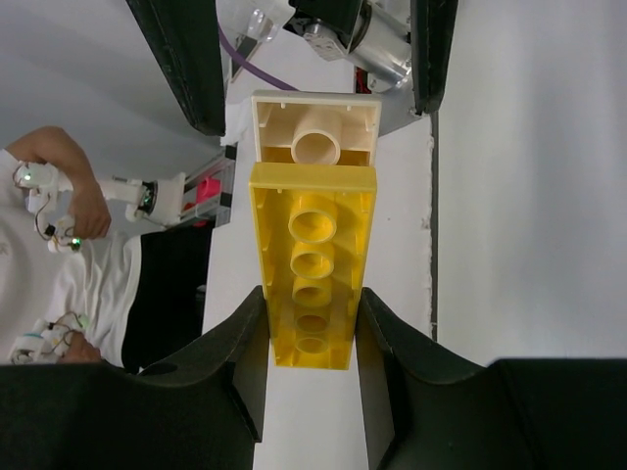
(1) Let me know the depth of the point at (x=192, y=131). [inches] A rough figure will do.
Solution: Maybe 56 inches.
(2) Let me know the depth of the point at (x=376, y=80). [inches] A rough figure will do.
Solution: Maybe 19 inches.
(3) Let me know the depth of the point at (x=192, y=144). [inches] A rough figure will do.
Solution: Maybe 59 inches.
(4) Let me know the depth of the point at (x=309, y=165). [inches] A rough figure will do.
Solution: Maybe 4 inches.
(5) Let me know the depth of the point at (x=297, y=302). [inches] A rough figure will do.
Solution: Maybe 5 inches.
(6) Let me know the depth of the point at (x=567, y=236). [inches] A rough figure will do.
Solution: Maybe 12 inches.
